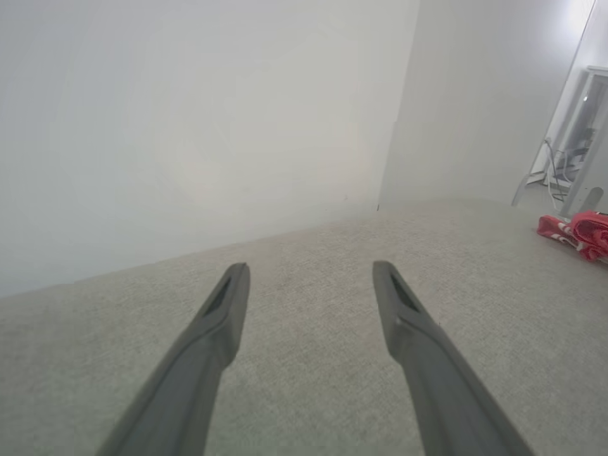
Q: How far off is the point at column 480, row 303 from whoever took this picture? Give it in inches. Format: JSON
A: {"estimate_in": 9.8}
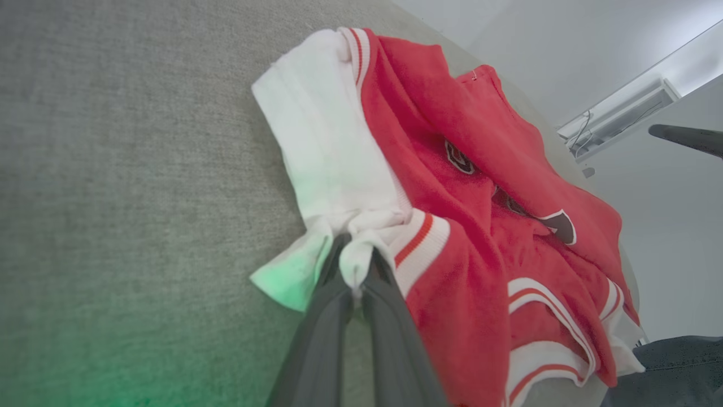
Q: How far off is the point at column 285, row 237 from whoever took this picture? Give it in inches. Format: JSON
A: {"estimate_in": 3.6}
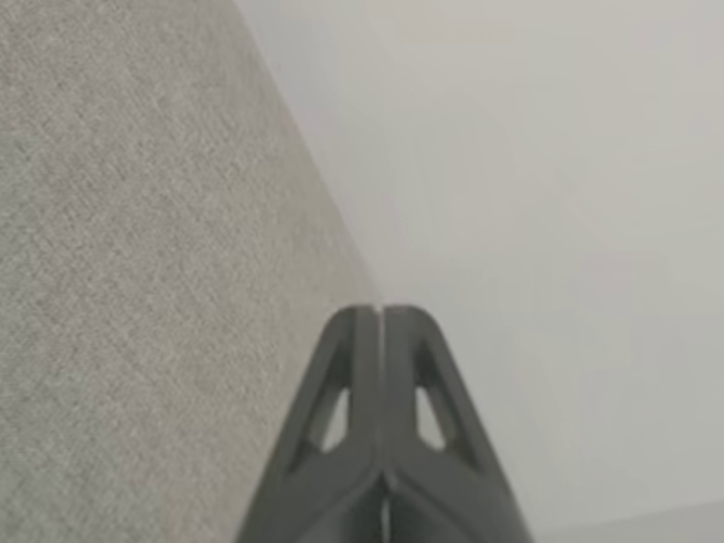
Q: How far off is the point at column 108, row 516 from whoever took this picture? Give it in inches. Format: JSON
A: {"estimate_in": 8.7}
